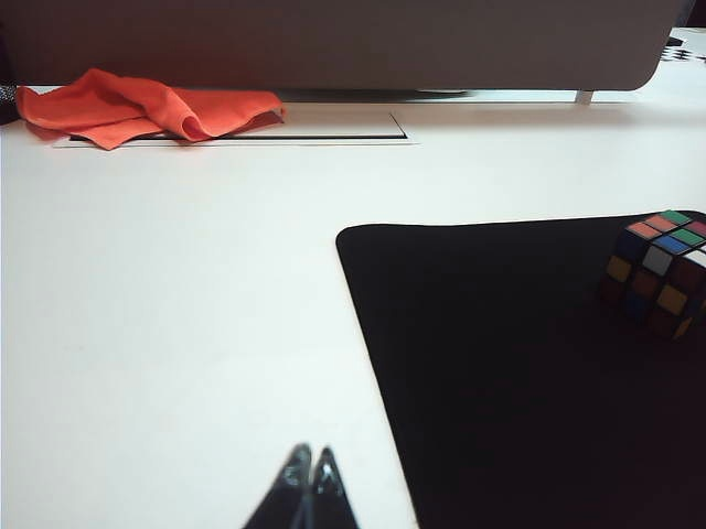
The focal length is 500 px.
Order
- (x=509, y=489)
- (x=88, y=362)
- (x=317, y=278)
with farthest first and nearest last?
(x=317, y=278) > (x=88, y=362) > (x=509, y=489)

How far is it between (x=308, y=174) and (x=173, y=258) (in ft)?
0.59

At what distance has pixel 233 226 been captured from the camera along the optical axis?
41.5cm

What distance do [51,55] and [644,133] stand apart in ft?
2.48

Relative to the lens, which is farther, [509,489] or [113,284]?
[113,284]

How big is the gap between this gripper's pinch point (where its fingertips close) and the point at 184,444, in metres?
0.18

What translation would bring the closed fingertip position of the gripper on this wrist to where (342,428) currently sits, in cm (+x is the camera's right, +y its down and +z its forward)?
(-0.1, 4.6, 16.4)

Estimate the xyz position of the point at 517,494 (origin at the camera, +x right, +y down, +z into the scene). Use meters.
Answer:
(0.072, 0.105, 0.232)

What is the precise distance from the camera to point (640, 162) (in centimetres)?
58.5

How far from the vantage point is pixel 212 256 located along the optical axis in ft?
1.24

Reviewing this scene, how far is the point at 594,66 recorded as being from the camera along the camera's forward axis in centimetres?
72.9

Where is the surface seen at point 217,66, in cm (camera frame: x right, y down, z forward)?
(-18.2, -25.2, 63.5)

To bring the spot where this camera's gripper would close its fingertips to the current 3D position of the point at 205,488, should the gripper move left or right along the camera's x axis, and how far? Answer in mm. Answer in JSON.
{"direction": "left", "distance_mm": 62}

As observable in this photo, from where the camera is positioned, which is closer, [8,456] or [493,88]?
[8,456]

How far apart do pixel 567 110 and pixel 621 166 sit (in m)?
0.20

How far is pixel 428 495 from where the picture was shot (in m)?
0.23

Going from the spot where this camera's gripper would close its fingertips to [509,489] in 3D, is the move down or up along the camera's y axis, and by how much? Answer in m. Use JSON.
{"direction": "down", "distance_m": 0.066}

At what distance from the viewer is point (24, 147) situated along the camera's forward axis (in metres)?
0.52

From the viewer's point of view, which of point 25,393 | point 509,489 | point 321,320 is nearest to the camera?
point 509,489

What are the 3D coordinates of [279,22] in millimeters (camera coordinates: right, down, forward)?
(-101, -298, 615)

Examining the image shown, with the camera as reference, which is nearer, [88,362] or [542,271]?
[88,362]

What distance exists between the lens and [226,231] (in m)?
0.41

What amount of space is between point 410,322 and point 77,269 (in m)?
0.24

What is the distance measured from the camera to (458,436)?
10.08 inches

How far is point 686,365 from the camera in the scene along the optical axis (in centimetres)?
30.8

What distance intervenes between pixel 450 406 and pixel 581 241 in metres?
0.23

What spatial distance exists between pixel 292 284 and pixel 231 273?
46mm
